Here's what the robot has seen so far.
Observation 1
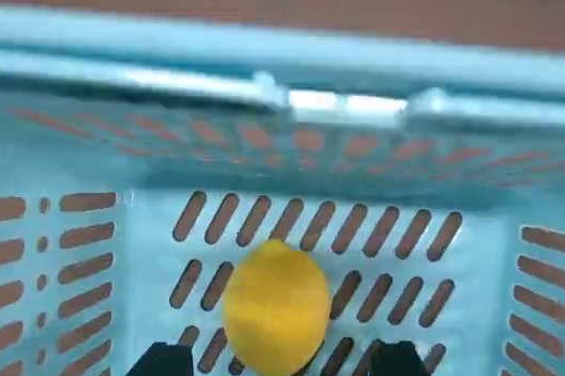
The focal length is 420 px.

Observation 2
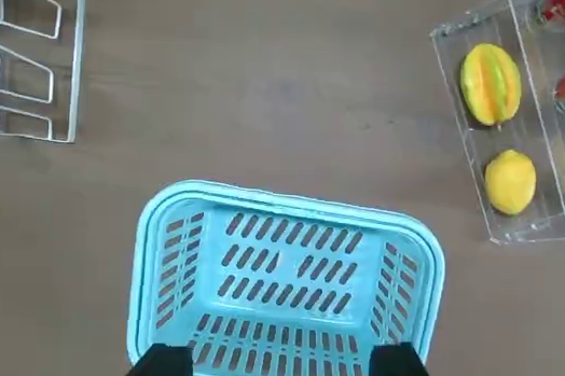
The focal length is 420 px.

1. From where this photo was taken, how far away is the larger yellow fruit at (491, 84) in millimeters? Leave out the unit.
523
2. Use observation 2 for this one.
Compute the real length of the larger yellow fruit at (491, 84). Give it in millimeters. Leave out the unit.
103
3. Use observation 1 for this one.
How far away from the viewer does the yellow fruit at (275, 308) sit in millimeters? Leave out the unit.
235
